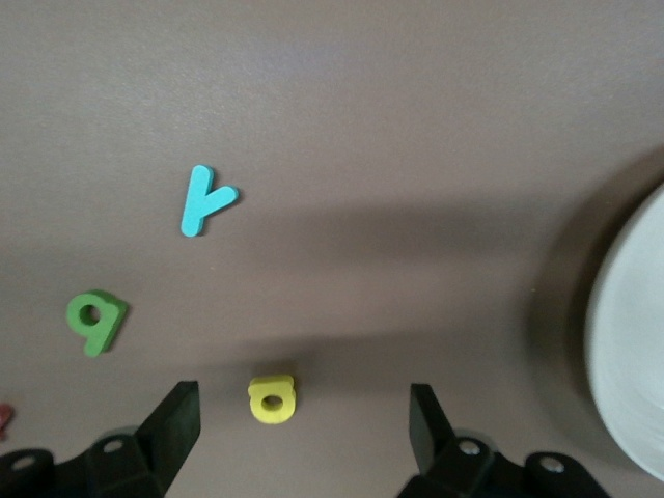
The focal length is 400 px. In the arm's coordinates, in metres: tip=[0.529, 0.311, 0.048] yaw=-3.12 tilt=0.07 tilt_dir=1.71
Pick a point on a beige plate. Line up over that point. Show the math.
Beige plate: at (633, 354)
Where the gripper would land: (312, 343)
Error right in the picture ~ 0.171 m
Error up in the picture ~ -0.006 m
Picture right, in the arm's axes = (cos(yaw), sin(yaw)) = (cos(-3.12), sin(-3.12)) = (-1.000, -0.022)
Picture up, in the arm's axes = (-sin(yaw), cos(yaw)) = (0.022, -1.000)
Move = error right * picture right + error up * picture up = 0.171 * (-1.000, -0.022) + (-0.006) * (0.022, -1.000) = (-0.171, 0.002) m
Goal = tip + move = (0.529, 0.311) + (-0.171, 0.002) = (0.358, 0.313) m
Distance to move = sqrt((-0.171)**2 + 0.002**2) = 0.171 m
Already lined up (within 0.02 m)? 0.171 >= 0.02, so no
